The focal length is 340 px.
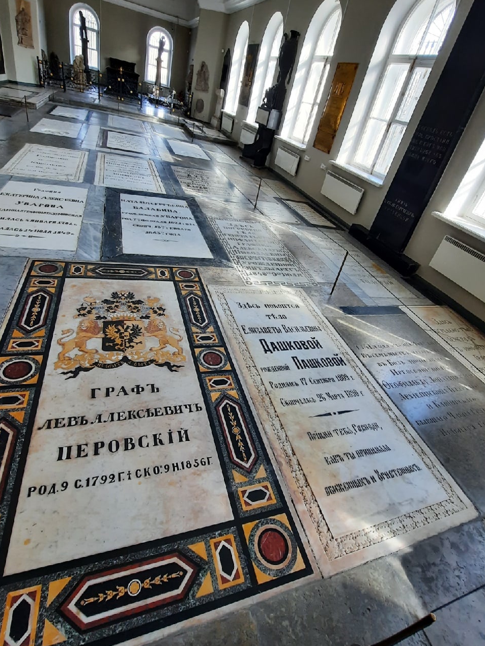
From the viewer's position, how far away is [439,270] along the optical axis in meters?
4.01

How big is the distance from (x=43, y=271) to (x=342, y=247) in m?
3.76

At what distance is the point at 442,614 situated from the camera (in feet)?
4.70

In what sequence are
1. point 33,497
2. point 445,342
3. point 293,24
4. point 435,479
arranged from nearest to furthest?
point 33,497 < point 435,479 < point 445,342 < point 293,24

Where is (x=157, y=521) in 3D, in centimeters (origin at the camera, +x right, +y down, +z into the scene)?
(-35, 80, 144)

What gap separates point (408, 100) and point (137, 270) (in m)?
4.71

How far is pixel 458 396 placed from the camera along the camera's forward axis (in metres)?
2.62

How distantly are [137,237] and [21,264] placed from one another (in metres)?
1.16

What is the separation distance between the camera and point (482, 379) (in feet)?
9.49

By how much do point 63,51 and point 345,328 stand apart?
20191 millimetres

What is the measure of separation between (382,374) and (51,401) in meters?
2.20

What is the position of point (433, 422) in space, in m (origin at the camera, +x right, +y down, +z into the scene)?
(1.27, 0.66, 2.32)

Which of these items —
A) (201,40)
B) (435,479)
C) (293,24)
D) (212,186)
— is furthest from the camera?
(201,40)

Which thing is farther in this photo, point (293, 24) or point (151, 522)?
point (293, 24)

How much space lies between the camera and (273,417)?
6.63 ft

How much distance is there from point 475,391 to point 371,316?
3.40 ft

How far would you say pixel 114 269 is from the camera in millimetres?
2911

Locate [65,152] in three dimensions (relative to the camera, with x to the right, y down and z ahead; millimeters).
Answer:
(-2847, -2763, 5398)

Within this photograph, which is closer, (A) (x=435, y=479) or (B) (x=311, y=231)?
(A) (x=435, y=479)

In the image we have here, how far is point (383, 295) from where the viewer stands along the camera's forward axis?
3808 mm

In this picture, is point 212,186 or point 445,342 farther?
point 212,186

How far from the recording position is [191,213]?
4.46 m

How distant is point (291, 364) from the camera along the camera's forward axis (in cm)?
244
